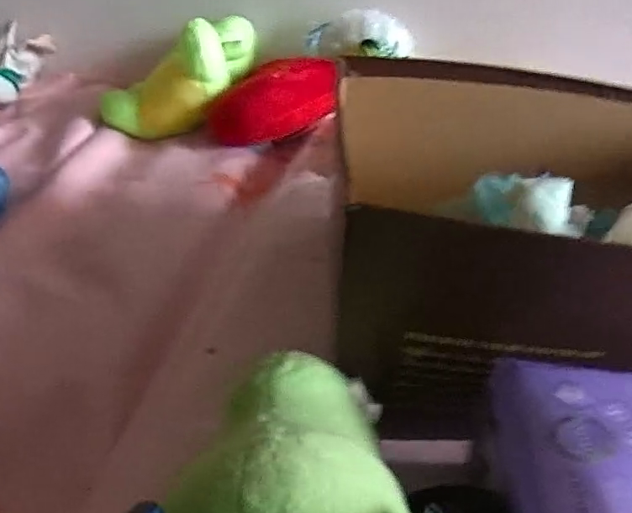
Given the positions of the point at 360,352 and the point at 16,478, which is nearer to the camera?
the point at 360,352

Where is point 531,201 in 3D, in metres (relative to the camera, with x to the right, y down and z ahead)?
(0.101, -0.028, 0.283)

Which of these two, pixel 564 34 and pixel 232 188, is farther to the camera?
pixel 564 34

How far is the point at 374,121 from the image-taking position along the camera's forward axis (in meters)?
0.40

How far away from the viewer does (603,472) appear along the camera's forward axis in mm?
165

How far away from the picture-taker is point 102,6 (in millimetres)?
688

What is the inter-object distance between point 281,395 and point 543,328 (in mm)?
97

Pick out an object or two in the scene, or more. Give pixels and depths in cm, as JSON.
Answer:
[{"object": "brown cardboard box", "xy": [626, 309], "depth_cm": 20.4}, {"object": "green-and-yellow plush", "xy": [181, 78], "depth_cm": 55.0}, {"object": "red cushion", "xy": [277, 99], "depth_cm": 54.7}]

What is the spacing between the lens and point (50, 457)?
281 mm

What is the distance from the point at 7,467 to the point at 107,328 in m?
0.10

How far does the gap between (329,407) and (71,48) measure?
69.2 centimetres

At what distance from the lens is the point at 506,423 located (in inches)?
7.69

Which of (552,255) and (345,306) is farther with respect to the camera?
(345,306)

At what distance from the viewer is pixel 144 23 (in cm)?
69.5

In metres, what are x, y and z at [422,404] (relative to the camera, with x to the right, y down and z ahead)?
(0.043, 0.058, 0.243)

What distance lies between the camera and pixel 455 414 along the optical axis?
0.24 meters

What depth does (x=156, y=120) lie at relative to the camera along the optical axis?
1.855 feet

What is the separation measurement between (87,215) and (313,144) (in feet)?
0.68
